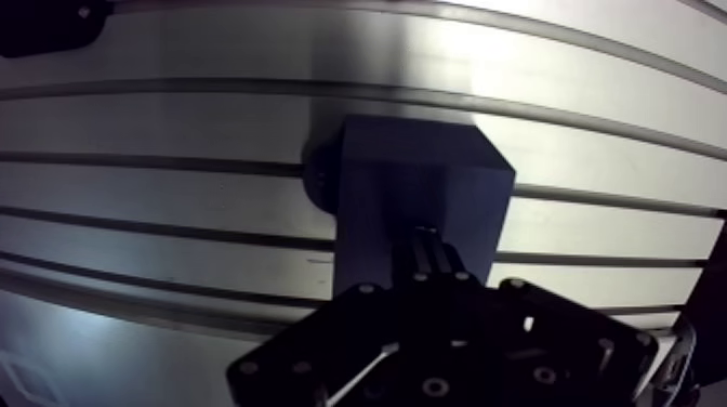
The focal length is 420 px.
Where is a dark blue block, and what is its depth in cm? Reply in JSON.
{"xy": [427, 175], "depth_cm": 16.7}
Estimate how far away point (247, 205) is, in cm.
25.5
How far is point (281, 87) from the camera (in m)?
0.226
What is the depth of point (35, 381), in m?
0.355
